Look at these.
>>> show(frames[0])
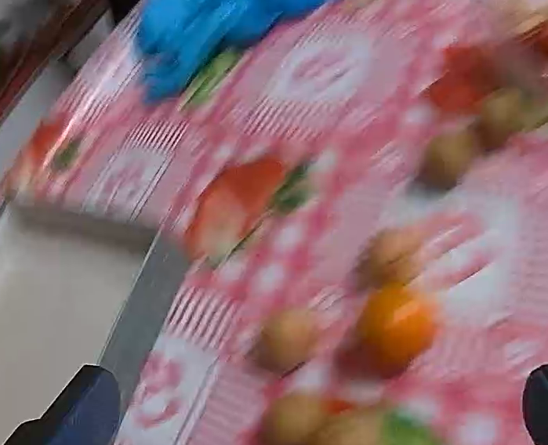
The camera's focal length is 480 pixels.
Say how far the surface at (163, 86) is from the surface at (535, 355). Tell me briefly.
I get 36.3 cm.
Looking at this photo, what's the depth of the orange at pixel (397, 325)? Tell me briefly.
Approximately 18.7 cm.
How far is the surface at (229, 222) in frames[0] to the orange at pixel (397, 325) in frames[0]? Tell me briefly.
Estimated: 14.4 cm.
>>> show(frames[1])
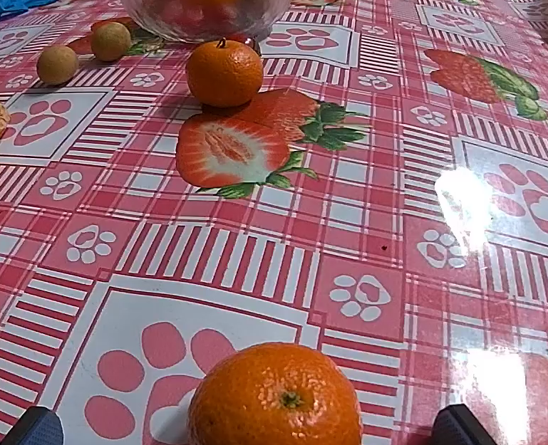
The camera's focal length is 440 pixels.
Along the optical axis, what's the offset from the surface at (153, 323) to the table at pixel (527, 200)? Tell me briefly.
The table at pixel (527, 200) is farther by 5.2 cm.
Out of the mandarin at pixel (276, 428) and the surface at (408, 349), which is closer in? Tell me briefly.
The mandarin at pixel (276, 428), by the look of it.
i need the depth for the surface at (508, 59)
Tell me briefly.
Estimated at 30.2 cm.
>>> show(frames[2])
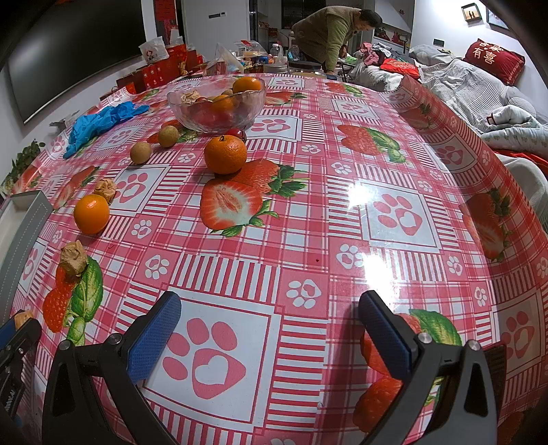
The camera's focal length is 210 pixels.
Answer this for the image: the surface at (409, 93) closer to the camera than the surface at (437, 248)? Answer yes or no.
no
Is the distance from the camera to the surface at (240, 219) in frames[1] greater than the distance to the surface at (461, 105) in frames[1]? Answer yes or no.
no
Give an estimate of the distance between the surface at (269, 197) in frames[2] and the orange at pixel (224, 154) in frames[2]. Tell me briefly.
Best guess: 5.2 cm.
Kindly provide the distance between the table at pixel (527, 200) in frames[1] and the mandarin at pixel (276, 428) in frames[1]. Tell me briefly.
Roughly 16.5 cm in a straight line.
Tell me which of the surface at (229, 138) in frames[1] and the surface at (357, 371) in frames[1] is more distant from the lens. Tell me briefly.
The surface at (229, 138) in frames[1] lies farther out.
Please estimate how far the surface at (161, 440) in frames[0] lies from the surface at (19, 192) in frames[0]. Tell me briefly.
28.7 cm or so.
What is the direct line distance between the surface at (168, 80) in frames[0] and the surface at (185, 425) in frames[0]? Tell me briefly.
It comes to 29.7 cm.
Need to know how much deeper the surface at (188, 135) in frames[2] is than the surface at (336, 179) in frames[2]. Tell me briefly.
That's about 5.6 cm.
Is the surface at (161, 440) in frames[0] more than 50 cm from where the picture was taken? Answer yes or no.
no
